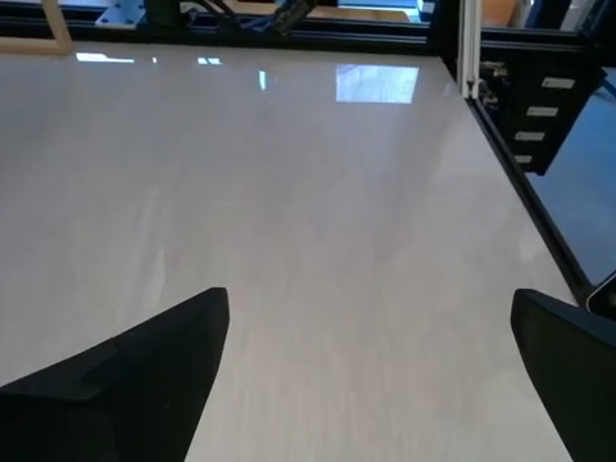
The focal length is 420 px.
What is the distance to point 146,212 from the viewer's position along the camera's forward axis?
12.74 inches

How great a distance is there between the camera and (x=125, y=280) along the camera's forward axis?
279 mm

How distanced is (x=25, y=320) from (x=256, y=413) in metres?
0.15

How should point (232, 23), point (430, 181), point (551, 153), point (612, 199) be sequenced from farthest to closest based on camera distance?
point (612, 199) → point (551, 153) → point (232, 23) → point (430, 181)

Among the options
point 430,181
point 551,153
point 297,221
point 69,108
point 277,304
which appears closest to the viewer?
point 277,304

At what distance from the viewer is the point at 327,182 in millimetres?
360

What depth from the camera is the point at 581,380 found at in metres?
0.08

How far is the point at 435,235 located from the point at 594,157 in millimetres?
1947

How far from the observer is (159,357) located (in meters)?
0.07

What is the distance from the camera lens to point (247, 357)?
246 mm

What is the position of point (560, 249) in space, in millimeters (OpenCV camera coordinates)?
(197, 15, 318)

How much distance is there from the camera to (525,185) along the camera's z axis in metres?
0.37

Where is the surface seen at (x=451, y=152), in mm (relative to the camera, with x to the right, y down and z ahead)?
(140, -77, 403)

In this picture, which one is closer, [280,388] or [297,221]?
[280,388]

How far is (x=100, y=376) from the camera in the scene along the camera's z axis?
6.2cm

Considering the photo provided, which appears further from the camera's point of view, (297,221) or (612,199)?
(612,199)

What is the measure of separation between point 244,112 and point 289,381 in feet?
0.95

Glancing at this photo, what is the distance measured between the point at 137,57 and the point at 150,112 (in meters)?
0.13

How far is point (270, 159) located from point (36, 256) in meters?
0.20

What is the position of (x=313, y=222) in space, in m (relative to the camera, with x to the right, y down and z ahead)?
(0.005, -0.006, 0.326)

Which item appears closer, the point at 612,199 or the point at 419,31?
the point at 419,31

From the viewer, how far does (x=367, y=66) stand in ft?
1.71

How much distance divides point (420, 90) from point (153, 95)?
298 millimetres
